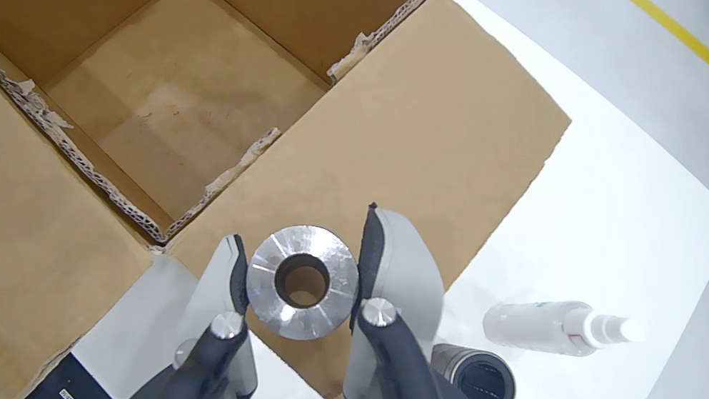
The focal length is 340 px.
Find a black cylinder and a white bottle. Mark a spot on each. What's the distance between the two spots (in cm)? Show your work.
Black cylinder: pixel (475, 373), depth ≈ 24.9 cm
White bottle: pixel (539, 324), depth ≈ 24.6 cm
Difference across the image ≈ 6.1 cm
Depth difference = 24.9 − 24.6 = 0.3 cm
Distance = √(difference across the image² + depth difference²) = √(6.1² + 0.3²) = 6.1 cm
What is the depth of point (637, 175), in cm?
35.8
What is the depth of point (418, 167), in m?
0.19
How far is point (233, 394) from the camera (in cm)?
8.9
